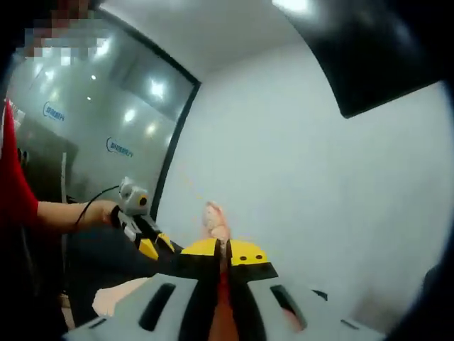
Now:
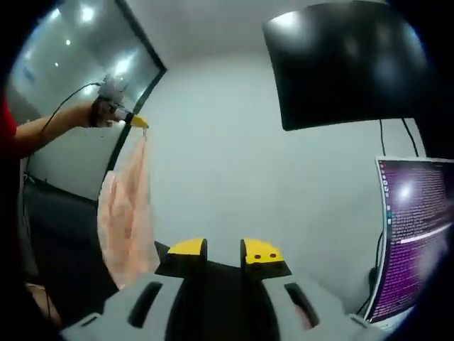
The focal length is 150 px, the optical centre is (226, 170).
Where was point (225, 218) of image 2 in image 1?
[282, 233]
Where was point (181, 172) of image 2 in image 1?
[232, 186]
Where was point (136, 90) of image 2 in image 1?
[175, 109]
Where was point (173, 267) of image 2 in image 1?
on the gripper
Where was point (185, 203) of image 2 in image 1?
[238, 219]
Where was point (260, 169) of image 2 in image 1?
[318, 173]
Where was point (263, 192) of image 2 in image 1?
[323, 200]
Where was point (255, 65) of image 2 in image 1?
[287, 60]
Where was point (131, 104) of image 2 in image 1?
[172, 124]
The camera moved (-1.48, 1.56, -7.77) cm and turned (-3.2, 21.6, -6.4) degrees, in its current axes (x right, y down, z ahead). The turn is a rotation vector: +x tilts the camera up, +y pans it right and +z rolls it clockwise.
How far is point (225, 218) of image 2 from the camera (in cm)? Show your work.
In image 1: (282, 233)
Lens distortion: too large to triangulate
Estimated depth ≈ 69.7 cm
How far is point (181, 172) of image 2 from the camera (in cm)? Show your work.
In image 1: (232, 186)
Lens distortion: small
With the camera's turn undone = (232, 186) rotated by (3.2, -21.6, 6.4) degrees = (172, 175)
Parallax in x = 172 - 181 = -9 px, too small to triangulate
Estimated depth ≈ 84.1 cm
